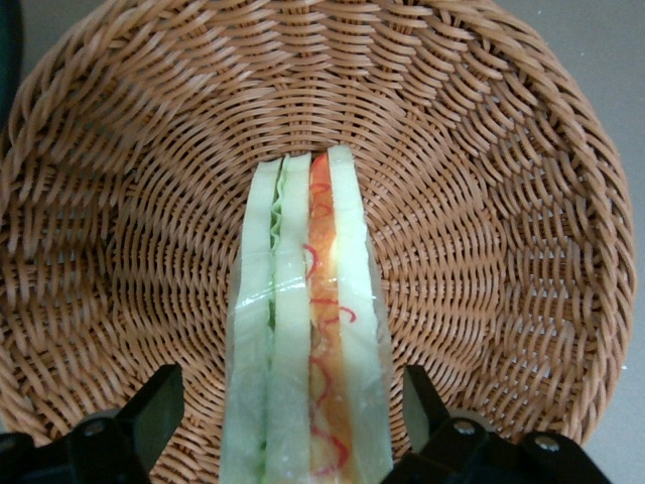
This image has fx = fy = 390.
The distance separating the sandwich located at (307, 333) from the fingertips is 1.6 inches.
